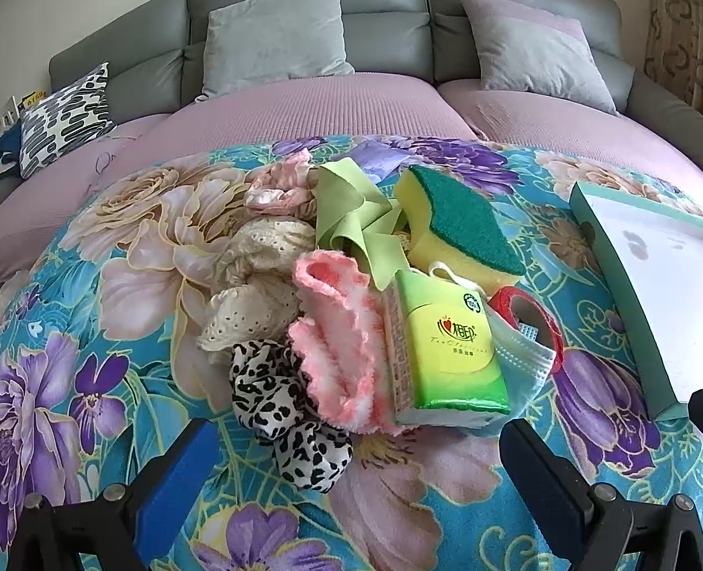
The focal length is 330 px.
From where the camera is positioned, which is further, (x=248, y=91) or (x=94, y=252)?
(x=248, y=91)

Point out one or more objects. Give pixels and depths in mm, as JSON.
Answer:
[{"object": "green tissue pack", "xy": [444, 350], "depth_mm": 119}, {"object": "yellow-green sponge", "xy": [456, 229], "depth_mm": 179}, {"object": "fuzzy pink sock", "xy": [342, 334], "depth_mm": 128}]

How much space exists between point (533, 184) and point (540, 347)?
259 mm

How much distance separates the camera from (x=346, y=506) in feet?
0.418

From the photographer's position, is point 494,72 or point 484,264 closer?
point 484,264

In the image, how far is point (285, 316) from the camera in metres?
0.175

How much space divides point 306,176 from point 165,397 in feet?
0.589

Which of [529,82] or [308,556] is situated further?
[529,82]

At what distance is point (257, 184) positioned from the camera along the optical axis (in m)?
0.250

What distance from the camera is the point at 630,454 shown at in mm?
123

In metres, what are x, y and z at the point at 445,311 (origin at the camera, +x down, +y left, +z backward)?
(0.010, -0.039, -0.133)

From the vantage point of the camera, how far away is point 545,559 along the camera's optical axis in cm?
9.5

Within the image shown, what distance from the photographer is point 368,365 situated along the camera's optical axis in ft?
0.383

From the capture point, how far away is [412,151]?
0.361 meters

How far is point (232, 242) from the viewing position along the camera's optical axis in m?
0.195

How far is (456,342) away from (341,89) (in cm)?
63.1

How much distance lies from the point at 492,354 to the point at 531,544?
0.317ft

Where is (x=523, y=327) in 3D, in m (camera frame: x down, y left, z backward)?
(0.023, -0.104, -0.182)
